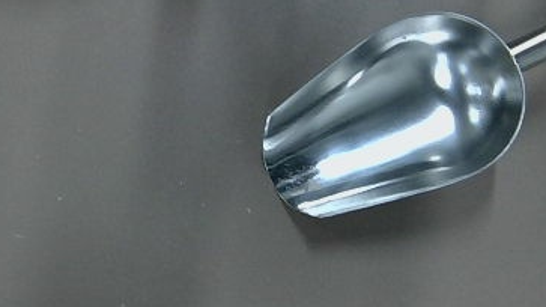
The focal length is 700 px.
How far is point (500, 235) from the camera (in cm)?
40.9
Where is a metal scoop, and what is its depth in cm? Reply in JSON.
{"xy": [418, 107], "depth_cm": 39.9}
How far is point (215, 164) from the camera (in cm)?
42.6
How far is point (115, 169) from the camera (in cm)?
42.8
